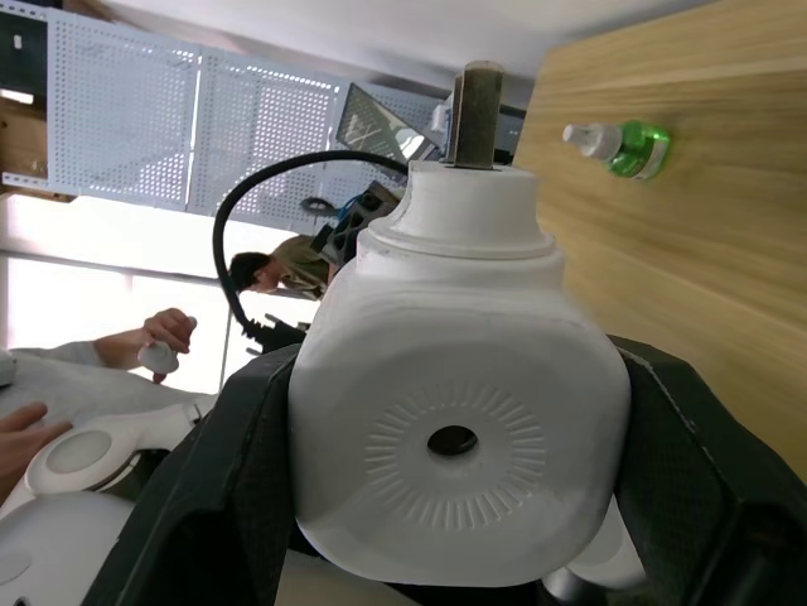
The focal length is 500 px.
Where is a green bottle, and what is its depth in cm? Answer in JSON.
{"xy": [634, 148], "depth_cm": 36.6}
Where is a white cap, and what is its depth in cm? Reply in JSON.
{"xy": [598, 139], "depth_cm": 37.0}
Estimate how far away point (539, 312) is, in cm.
7.4
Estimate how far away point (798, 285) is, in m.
0.248
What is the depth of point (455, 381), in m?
0.075
